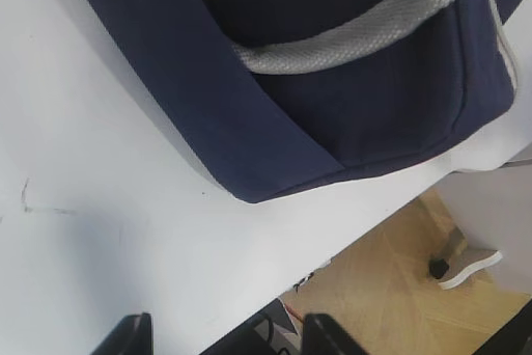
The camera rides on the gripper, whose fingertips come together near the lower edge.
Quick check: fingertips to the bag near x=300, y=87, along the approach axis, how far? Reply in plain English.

About 12.6 centimeters.

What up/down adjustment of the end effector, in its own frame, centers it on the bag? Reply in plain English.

Approximately 4.5 centimeters up.

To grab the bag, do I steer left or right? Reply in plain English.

Pretty sure it's right.

